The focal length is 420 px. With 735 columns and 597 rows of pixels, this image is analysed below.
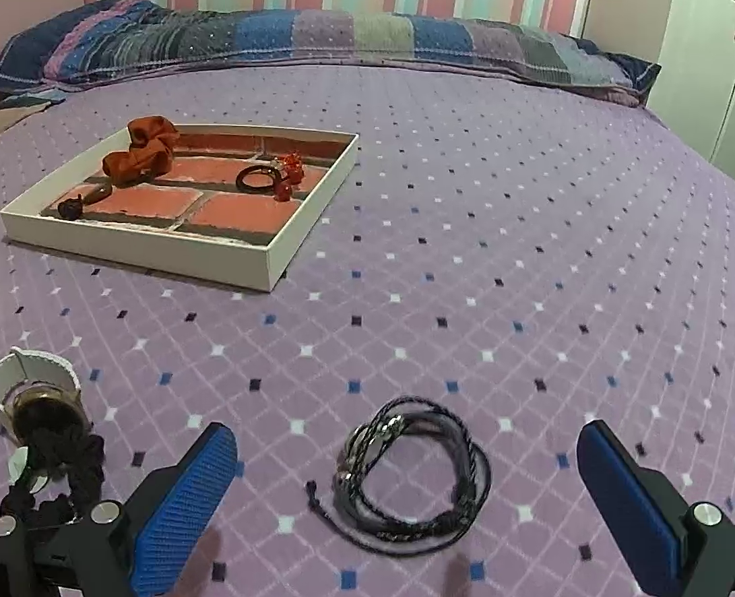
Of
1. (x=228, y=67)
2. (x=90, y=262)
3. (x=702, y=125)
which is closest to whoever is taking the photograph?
(x=90, y=262)

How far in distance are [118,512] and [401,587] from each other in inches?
4.74

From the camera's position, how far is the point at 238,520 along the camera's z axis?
15.5 cm

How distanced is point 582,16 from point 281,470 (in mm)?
2011

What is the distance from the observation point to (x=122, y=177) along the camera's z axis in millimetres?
388

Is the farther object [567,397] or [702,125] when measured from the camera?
[702,125]

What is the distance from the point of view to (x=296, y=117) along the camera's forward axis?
0.568m

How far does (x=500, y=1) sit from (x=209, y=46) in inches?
46.84

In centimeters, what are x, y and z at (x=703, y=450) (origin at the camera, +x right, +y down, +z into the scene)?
(20.2, 9.2, 17.9)

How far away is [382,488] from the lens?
0.173 m

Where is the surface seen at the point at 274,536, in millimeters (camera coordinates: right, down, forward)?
(-41, 99, 152)

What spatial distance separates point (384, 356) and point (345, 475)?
8.2cm

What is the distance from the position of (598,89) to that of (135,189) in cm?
126.7

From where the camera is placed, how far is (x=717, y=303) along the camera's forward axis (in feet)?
0.968

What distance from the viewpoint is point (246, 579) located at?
13.6 centimetres

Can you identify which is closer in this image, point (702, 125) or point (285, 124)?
point (285, 124)

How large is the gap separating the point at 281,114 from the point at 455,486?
56.9 centimetres

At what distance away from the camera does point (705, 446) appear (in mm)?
181

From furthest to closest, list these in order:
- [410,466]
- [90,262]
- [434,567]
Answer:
[90,262], [410,466], [434,567]

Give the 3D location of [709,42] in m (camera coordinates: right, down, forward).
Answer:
(1.136, -0.902, 0.846)

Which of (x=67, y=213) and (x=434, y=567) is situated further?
(x=67, y=213)

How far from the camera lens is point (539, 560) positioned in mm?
144

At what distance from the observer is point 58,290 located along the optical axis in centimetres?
26.2
